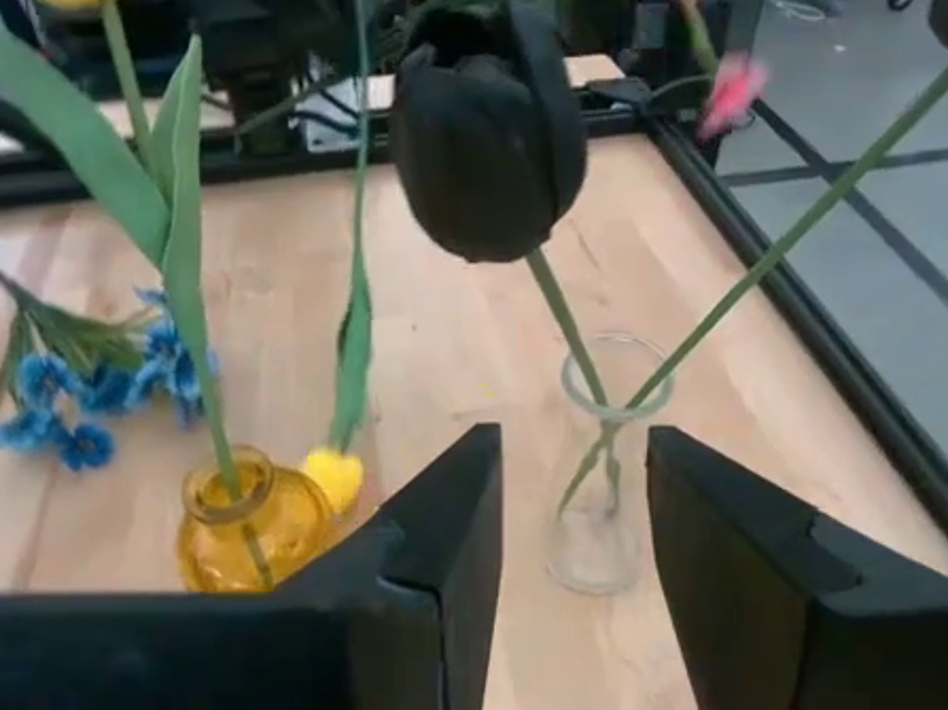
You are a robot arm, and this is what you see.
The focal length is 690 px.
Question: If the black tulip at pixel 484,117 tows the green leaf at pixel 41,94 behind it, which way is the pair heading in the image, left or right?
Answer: right

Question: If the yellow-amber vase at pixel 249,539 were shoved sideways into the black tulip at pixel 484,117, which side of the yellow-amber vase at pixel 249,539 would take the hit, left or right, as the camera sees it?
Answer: right

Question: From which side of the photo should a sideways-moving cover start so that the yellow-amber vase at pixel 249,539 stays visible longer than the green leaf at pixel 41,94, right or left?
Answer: left

